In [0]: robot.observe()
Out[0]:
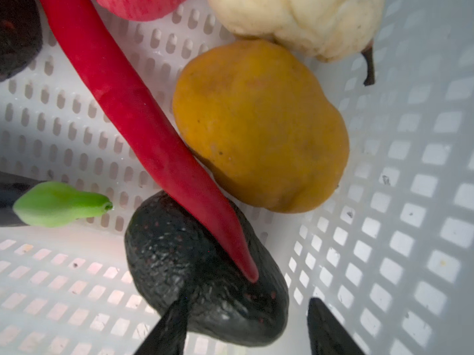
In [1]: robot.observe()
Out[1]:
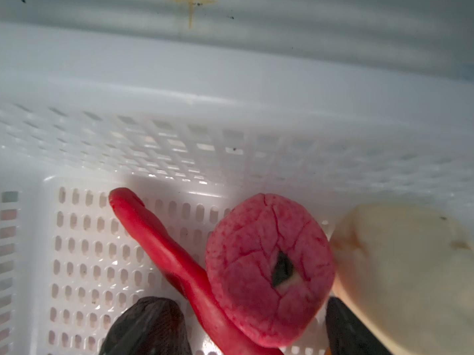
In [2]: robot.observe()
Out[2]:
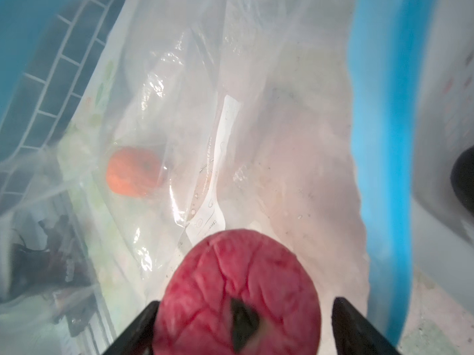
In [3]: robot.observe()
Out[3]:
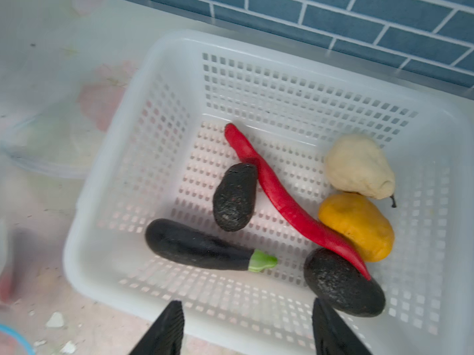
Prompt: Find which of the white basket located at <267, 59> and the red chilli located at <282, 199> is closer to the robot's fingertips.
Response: the red chilli

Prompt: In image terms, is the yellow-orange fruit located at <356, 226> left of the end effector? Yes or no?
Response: no

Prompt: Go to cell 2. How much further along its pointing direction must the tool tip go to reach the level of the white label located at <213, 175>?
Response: 168 mm

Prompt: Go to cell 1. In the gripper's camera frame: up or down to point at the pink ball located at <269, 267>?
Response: up

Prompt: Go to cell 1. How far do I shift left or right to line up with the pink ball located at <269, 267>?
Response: right 12 mm

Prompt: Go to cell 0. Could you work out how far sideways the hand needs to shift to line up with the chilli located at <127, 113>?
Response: left 57 mm

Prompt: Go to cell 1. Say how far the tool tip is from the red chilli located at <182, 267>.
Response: 47 mm

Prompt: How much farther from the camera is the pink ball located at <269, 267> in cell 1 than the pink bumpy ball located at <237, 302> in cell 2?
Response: 20 mm

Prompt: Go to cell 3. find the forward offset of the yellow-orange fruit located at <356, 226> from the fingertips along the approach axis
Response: 127 mm

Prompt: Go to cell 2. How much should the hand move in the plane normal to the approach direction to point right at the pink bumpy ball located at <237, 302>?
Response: left 1 mm, up 21 mm

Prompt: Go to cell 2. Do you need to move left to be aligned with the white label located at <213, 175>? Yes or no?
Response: yes

